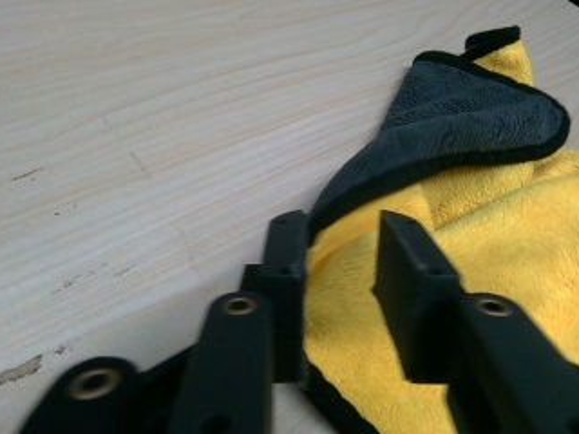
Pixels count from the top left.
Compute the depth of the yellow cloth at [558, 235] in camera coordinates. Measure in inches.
Depth: 7.2 inches.
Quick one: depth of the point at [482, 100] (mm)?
Estimated at 230 millimeters.
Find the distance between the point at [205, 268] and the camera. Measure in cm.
Roughly 16.9 centimeters.
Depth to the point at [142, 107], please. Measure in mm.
Close to 215 millimeters.
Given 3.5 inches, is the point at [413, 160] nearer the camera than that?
No.
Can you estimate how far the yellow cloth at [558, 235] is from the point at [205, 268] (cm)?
About 16.6 centimeters.
